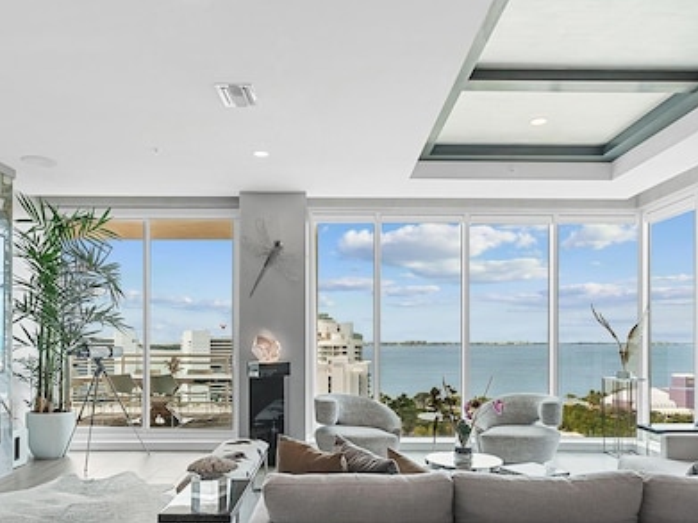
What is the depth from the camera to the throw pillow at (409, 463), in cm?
294.6
